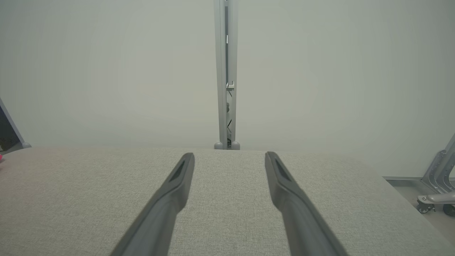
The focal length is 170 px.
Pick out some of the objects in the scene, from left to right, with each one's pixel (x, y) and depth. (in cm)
1. white partition panel: [136, 73]; 66.5 cm
2. gray metal stand: [226, 11]; 58.2 cm
3. white partition panel: [371, 82]; 64.0 cm

